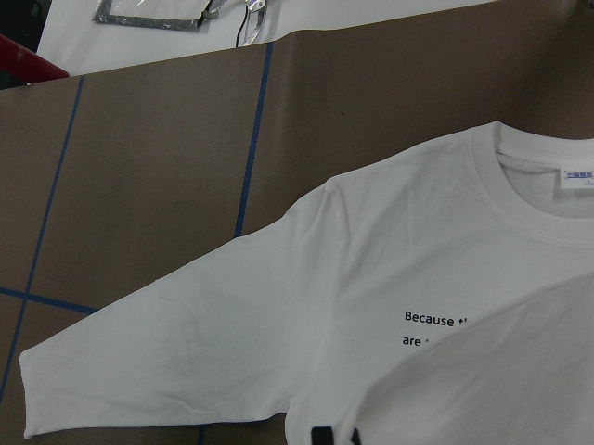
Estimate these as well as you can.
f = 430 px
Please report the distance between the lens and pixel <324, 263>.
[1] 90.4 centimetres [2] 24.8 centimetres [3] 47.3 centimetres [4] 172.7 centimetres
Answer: 3
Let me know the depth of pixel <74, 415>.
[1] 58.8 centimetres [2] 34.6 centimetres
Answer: 1
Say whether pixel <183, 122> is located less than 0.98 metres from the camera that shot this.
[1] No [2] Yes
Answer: 2
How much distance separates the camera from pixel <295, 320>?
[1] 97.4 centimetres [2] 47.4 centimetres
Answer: 2
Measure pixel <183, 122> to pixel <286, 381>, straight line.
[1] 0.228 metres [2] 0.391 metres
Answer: 2
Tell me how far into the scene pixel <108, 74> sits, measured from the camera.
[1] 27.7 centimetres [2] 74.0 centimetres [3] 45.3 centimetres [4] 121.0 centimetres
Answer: 2
